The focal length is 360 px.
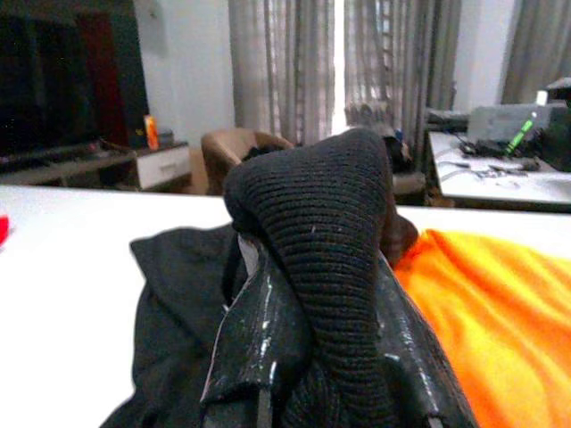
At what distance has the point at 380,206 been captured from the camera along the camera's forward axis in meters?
0.07

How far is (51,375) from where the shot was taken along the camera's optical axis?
0.33 meters

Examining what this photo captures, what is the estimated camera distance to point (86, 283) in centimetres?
48.9

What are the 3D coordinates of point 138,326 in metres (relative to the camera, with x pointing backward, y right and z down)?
(-0.384, -0.159, 0.125)

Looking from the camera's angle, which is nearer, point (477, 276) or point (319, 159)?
point (319, 159)

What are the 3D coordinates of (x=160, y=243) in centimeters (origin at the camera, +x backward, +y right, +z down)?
(-57.3, -20.2, 5.4)

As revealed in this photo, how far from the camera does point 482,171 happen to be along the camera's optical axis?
3.405 ft

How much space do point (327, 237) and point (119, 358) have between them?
13.91 inches

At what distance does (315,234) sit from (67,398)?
0.34 m

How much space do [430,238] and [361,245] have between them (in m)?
0.31

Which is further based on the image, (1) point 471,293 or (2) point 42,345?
(2) point 42,345

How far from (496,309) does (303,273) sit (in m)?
0.26

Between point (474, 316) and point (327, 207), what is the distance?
0.817ft

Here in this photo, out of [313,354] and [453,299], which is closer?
[313,354]

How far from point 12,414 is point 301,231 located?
0.36 m

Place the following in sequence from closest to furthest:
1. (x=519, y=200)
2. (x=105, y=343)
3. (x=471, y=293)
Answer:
(x=471, y=293) → (x=105, y=343) → (x=519, y=200)

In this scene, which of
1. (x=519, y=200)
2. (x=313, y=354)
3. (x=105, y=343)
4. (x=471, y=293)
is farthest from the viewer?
(x=519, y=200)

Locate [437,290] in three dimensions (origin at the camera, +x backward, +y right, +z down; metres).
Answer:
(-0.296, 0.123, 0.066)

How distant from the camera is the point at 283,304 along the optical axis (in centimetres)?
6.3

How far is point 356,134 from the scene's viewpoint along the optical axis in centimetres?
9.1

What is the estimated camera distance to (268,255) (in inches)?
2.80

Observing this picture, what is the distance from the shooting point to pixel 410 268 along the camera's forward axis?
12.87 inches

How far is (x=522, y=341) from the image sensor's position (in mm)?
235
